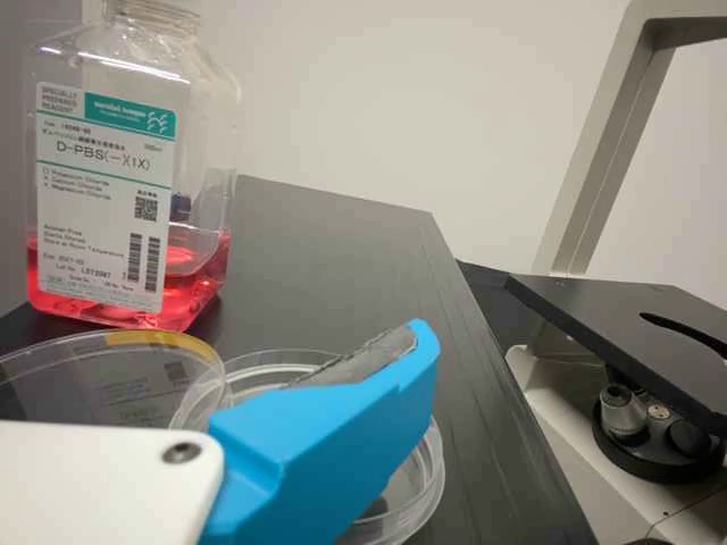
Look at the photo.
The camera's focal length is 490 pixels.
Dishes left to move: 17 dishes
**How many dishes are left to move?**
There are 17 dishes left to move.

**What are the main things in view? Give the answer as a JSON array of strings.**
["plastic bottle", "petri dish", "clear round lid", "blue gripper finger", "black tabletop", "microscope", "wall"]

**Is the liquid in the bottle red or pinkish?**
Yes, it is.

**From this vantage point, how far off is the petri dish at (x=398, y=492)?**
About 0.171 m.

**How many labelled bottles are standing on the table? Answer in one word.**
One

